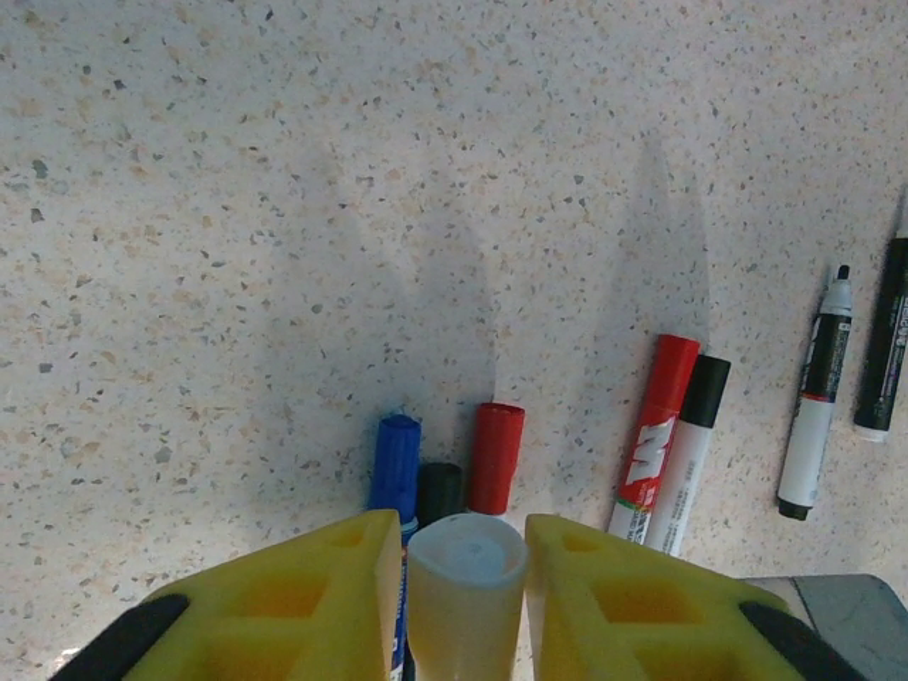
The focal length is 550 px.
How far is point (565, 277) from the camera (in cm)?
21.5
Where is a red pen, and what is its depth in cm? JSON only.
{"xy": [653, 433], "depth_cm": 23.1}
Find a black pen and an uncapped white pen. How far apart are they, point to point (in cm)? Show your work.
Black pen: at (887, 334), depth ≈ 29.6 cm
Uncapped white pen: at (816, 412), depth ≈ 28.0 cm
Offset across the image ≈ 6.4 cm
Depth offset = 29.6 - 28.0 = 1.6 cm
Straight-line distance = √(offset across the image² + depth offset²) = √(6.4² + 1.6²) = 6.6 cm
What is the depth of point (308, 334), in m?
0.176
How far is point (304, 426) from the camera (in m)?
0.180
